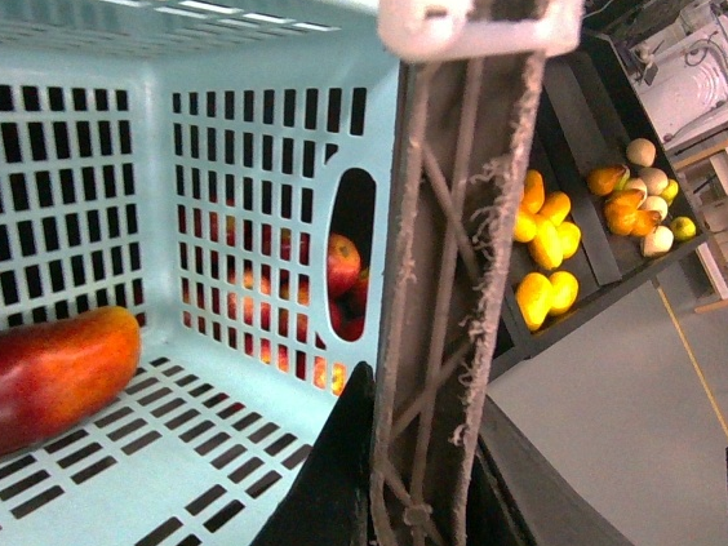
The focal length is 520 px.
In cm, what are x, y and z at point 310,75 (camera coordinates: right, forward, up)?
(-2.7, 25.6, 9.8)

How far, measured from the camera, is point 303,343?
315mm

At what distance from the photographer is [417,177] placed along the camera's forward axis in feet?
0.202

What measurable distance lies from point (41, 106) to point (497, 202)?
30.3 cm

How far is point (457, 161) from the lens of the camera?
6.3 centimetres

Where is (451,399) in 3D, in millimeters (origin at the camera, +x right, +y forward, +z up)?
(11, 67, -17)

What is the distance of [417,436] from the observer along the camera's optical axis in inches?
2.67

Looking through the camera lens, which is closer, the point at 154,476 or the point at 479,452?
the point at 479,452

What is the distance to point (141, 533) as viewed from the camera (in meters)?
0.235

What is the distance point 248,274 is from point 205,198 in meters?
0.056

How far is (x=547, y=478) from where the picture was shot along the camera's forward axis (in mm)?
67

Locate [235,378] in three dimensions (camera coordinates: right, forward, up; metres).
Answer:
(-0.087, 0.344, -0.071)

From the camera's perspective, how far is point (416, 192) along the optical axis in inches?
2.43

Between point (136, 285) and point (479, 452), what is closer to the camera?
point (479, 452)

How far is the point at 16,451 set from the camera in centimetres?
27.0

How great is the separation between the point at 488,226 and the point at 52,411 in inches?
11.24

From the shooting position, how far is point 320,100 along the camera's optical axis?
0.857 feet

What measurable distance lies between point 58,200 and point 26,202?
0.017 metres

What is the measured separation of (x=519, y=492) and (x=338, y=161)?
0.732 feet

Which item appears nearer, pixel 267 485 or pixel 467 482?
pixel 467 482

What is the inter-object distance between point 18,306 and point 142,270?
0.259 feet
